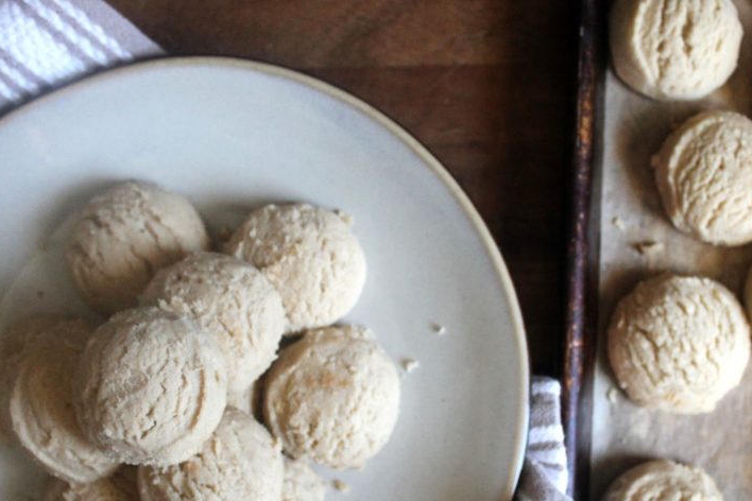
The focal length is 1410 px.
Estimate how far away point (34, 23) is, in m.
0.493
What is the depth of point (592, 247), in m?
0.513
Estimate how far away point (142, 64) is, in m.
0.487
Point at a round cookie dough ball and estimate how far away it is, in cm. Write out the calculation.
Pixel: (55, 407)
Endpoints: (45, 330), (68, 481)
Size in the image = √((68 − 45)² + (481 − 330)²) = 153 px
Physical size ≈ 5.0 cm
Distance = focal length × physical size / size in the image = 1410 × 5.0 / 153 = 46.1 cm
